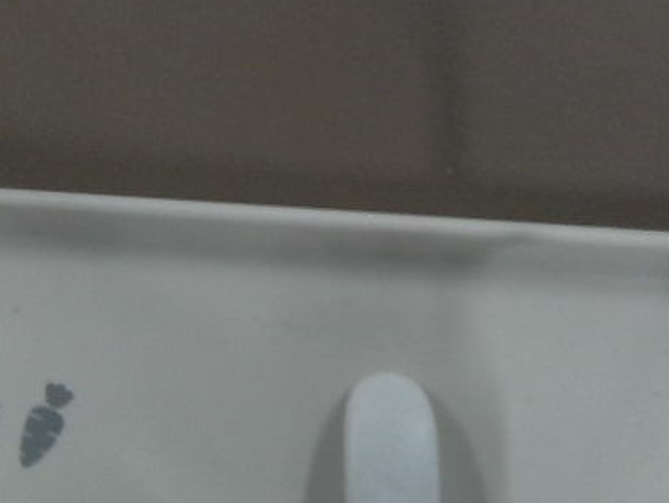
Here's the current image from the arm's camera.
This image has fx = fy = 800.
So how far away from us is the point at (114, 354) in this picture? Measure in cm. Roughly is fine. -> 16 centimeters
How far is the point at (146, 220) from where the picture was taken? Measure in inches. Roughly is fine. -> 6 inches
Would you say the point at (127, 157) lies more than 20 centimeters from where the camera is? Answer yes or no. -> no
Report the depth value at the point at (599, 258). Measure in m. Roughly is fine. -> 0.15 meters
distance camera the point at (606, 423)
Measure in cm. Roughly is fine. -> 16 centimeters
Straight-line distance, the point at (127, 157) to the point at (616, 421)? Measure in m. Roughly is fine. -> 0.11 meters
